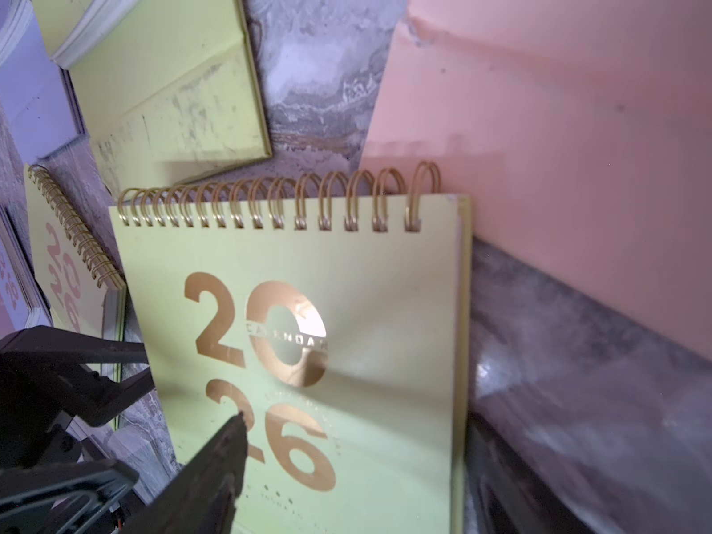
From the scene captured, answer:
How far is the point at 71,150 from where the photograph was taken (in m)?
0.221

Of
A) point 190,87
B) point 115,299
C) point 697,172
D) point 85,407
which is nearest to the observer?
point 697,172

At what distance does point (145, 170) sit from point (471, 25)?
17.0cm

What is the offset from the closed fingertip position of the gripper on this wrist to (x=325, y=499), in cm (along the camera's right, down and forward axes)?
(-1.1, 3.5, 2.2)

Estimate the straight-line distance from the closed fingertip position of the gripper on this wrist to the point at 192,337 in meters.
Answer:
0.080

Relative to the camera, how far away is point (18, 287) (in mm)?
382

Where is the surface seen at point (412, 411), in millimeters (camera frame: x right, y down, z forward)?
(16, 39, 89)

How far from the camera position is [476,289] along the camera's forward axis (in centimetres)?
8.7

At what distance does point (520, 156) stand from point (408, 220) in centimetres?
3.1

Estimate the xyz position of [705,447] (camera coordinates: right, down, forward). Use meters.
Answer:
(0.078, 0.038, 0.069)

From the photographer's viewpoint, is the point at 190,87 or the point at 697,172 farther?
the point at 190,87

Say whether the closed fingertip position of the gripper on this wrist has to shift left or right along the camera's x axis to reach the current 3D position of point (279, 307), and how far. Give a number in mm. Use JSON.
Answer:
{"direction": "left", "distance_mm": 25}

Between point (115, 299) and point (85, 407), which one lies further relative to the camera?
point (115, 299)

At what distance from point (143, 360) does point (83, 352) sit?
0.029 m

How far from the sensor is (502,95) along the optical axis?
7.2 centimetres

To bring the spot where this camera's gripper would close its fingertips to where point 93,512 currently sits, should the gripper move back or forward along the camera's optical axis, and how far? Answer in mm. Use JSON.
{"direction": "forward", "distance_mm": 28}

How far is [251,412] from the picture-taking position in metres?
0.124

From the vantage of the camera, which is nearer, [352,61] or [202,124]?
[352,61]

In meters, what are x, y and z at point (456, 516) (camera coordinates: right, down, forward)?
(0.031, 0.071, 0.094)

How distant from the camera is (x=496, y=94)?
0.239 ft

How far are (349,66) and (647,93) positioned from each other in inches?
2.84

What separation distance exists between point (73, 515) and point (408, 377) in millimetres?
151

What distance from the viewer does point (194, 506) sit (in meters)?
0.069

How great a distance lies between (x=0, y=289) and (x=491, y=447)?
0.677 metres

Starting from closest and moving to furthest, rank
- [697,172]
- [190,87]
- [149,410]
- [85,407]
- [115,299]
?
[697,172] → [190,87] → [85,407] → [115,299] → [149,410]

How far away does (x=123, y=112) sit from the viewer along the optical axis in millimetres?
158

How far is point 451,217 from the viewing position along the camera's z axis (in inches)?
2.77
